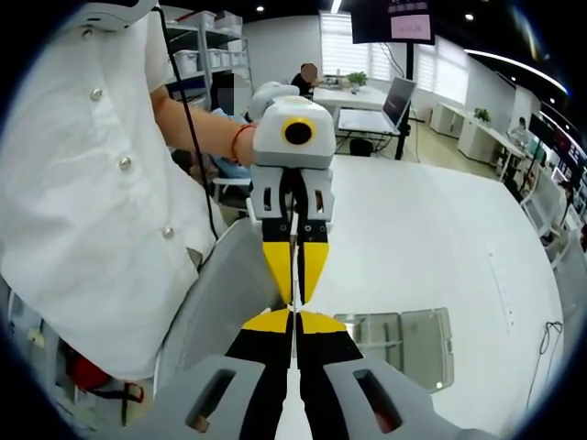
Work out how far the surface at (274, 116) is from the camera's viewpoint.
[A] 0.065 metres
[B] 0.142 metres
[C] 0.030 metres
[B] 0.142 metres
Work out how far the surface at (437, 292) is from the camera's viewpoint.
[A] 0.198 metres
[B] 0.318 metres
[B] 0.318 metres
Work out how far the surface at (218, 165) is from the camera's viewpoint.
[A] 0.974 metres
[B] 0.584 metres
[A] 0.974 metres
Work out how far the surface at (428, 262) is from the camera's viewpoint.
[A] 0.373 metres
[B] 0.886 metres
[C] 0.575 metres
[A] 0.373 metres
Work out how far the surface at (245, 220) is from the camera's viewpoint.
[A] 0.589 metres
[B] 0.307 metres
[B] 0.307 metres
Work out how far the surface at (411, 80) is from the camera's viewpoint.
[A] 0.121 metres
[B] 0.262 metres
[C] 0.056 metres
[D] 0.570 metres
[D] 0.570 metres
